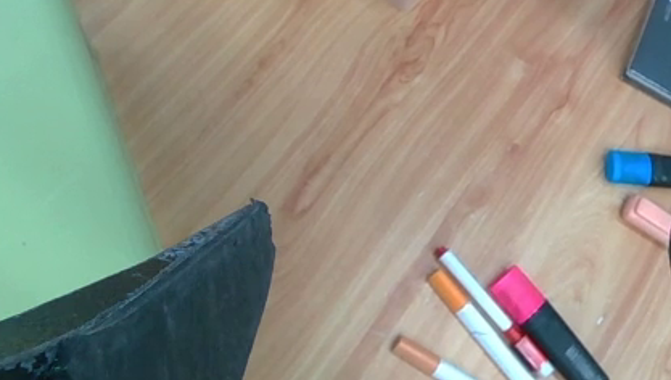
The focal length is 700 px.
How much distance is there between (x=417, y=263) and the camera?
484 mm

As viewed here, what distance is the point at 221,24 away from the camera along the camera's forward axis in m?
0.51

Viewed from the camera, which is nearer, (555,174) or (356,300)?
(356,300)

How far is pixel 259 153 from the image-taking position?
493mm

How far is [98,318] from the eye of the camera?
0.09 meters

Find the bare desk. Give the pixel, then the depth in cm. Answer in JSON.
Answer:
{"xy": [314, 116], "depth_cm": 50.3}

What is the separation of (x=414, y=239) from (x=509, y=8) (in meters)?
0.21

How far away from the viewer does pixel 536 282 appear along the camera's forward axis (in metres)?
0.49

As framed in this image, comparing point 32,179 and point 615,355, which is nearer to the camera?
point 32,179

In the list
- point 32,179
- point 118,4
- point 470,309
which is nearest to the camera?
point 32,179

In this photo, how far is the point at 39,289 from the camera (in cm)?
27.8

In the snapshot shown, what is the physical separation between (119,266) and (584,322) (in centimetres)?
33.4

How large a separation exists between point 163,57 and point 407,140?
0.581 feet

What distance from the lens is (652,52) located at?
0.53 metres

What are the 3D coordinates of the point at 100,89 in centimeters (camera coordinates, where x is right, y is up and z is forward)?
(-9.6, 4.3, 31.4)

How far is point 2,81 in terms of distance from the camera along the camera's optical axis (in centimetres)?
29.6

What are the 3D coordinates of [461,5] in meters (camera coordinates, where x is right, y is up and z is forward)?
(0.100, 0.147, 0.540)

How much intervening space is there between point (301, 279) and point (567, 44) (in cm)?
28.2
